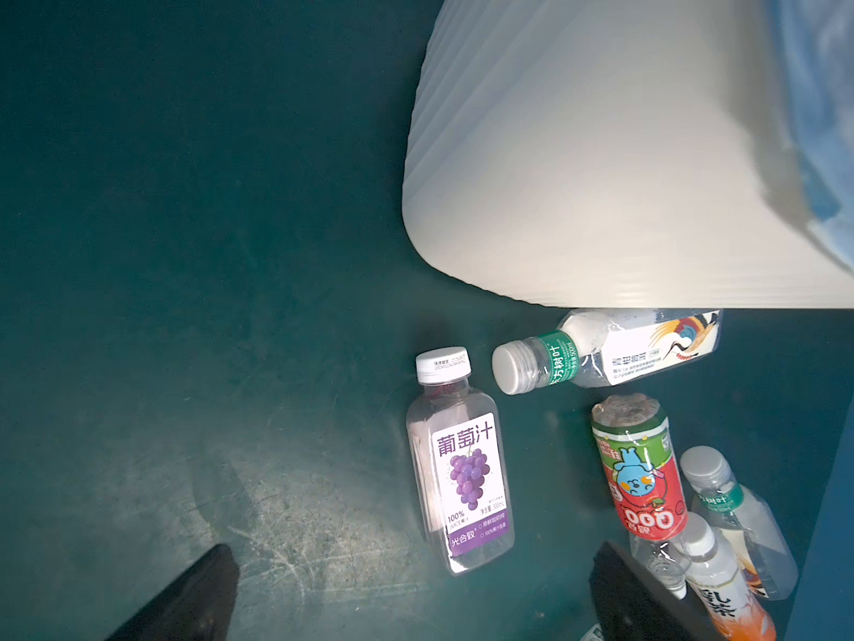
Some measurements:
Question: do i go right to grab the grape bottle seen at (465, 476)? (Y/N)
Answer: Y

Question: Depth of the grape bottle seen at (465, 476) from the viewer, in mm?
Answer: 265

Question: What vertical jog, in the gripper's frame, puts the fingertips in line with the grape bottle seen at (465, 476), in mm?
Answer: down: 117

